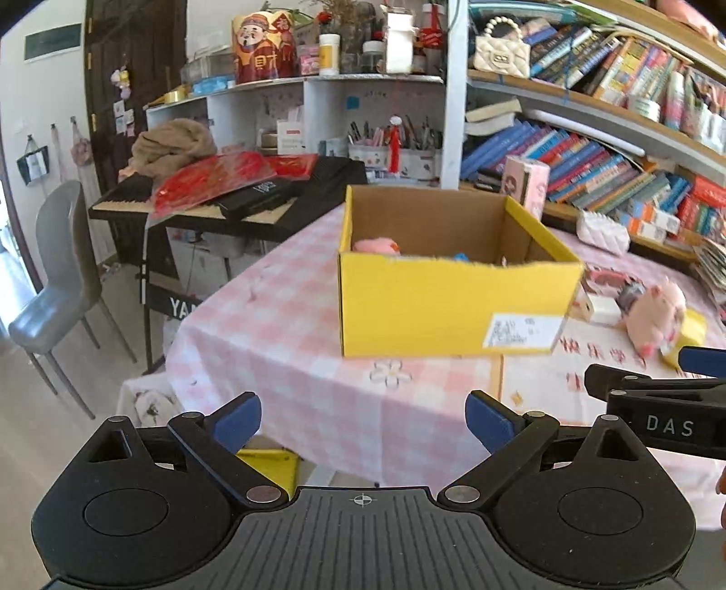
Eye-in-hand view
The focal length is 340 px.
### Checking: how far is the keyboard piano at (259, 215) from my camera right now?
63.9 centimetres

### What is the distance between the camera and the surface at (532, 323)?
31.6 centimetres

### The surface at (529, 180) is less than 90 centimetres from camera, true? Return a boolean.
true

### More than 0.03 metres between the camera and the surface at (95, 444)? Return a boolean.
true

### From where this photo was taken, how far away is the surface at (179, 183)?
77.1 centimetres

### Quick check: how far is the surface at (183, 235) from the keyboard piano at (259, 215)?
85.8 centimetres

